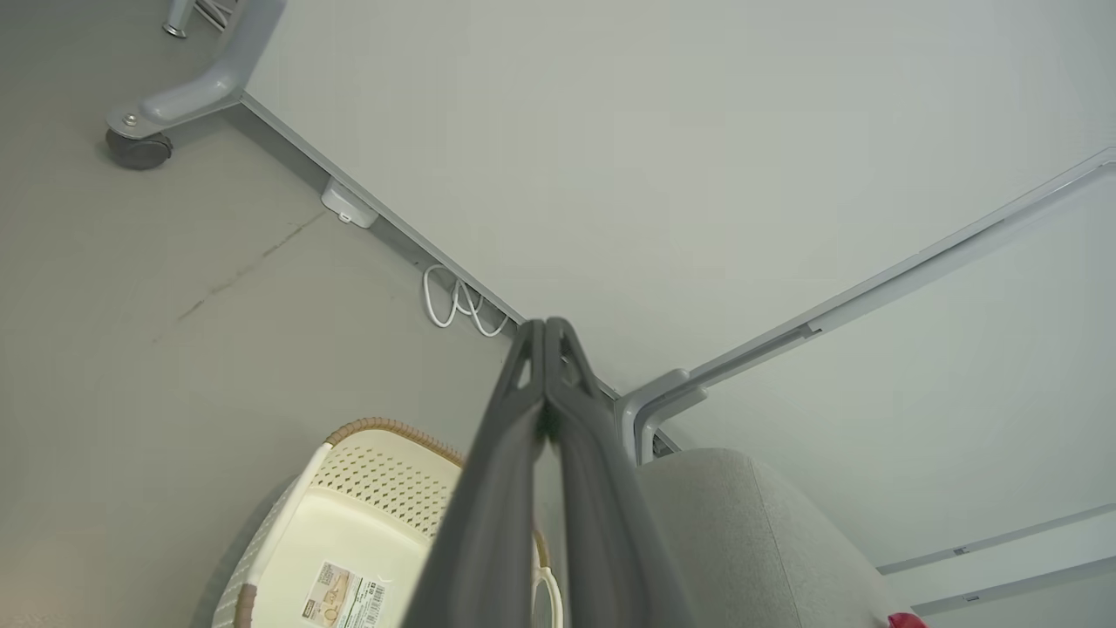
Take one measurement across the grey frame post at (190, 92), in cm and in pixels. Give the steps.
Physical size ≈ 23.7 cm
Opposite edges: (134, 138), (274, 27)
Apparent size = √((274 - 134)² + (138 - 27)²) = 179 px
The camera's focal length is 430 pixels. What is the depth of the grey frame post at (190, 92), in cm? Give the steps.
Distance = focal length · physical size / apparent size = 430 · 23.7 / 179 = 56.9 cm
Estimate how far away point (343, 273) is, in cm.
68.9
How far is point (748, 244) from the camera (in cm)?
73.2
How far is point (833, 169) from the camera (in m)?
0.646
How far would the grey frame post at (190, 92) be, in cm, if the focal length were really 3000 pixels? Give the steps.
Distance = focal length · physical size / apparent size = 3000 · 23.7 / 179 = 397.2 cm
